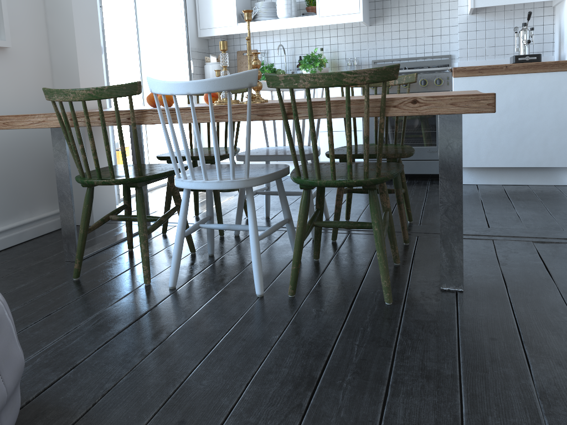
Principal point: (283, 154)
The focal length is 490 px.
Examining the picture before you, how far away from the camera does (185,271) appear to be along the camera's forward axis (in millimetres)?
2124

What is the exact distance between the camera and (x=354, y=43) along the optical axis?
4579mm

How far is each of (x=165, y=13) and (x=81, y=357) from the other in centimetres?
1435

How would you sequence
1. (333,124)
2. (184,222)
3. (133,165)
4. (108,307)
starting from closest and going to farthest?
(108,307), (184,222), (133,165), (333,124)

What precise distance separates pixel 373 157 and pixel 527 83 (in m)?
1.74

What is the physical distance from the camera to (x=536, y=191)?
131 inches

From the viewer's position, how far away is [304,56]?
4354 mm

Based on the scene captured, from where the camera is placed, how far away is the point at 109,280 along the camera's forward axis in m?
2.07

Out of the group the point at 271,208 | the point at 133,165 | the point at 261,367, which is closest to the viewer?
the point at 261,367

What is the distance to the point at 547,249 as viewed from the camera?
2177mm

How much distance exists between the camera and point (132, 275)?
2112 millimetres

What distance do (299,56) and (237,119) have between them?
3.01m

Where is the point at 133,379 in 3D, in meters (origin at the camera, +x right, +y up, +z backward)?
(-0.41, -0.61, -1.32)

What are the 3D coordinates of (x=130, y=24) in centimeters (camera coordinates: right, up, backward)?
(-139, 118, -444)

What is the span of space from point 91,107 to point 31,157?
45 cm

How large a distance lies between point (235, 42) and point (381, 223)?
3605mm

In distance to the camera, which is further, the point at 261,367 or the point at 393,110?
the point at 393,110

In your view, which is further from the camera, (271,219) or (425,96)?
(271,219)

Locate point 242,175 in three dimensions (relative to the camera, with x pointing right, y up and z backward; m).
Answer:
(-0.16, -0.08, -1.91)

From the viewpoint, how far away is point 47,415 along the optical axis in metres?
1.19

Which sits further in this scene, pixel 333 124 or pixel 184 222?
pixel 333 124

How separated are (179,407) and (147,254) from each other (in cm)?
89

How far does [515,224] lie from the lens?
2587 millimetres
